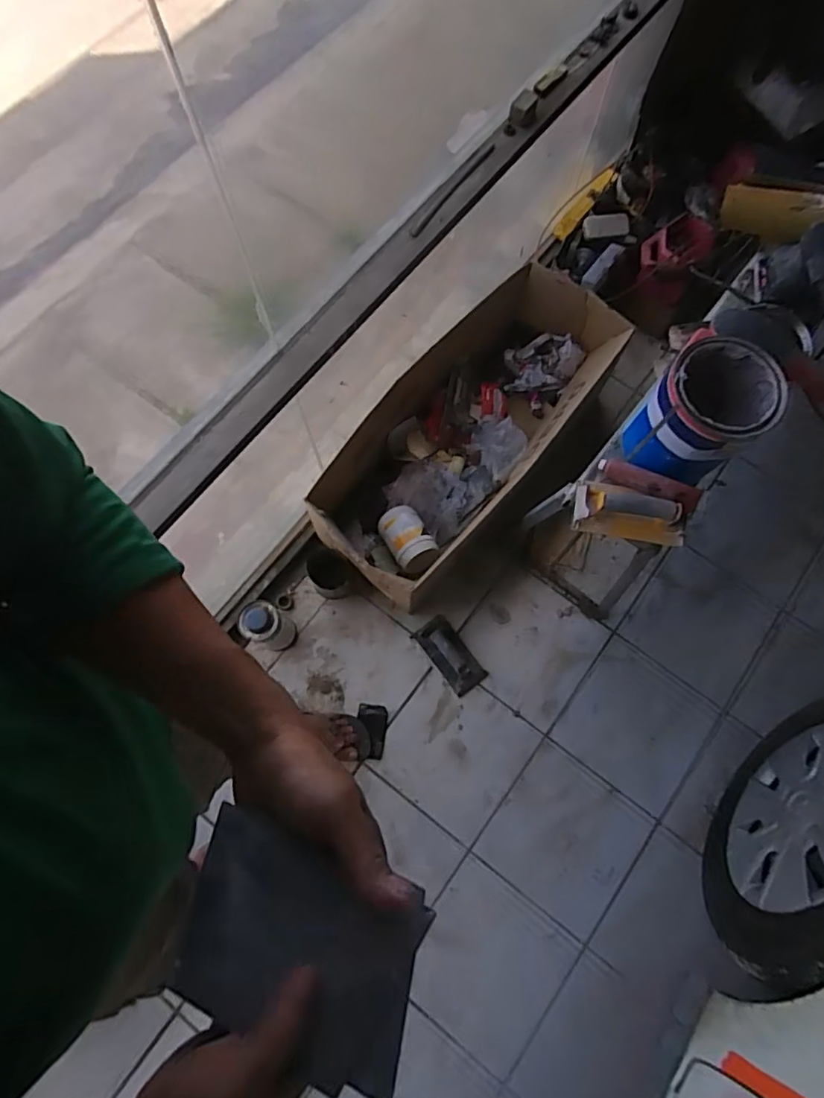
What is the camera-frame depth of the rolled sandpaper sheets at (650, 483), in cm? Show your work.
Opposite edges: (600, 465), (698, 504)
Physical span across the view ≈ 18.1 cm
Span in pixels = sqrt((698 - 600)^2 + (504 - 465)^2) = 105 px
Focal length ≈ 570 px
Distance = focal length * physical span / span in pixels = 570 * 18.1 / 105 = 98.3 cm
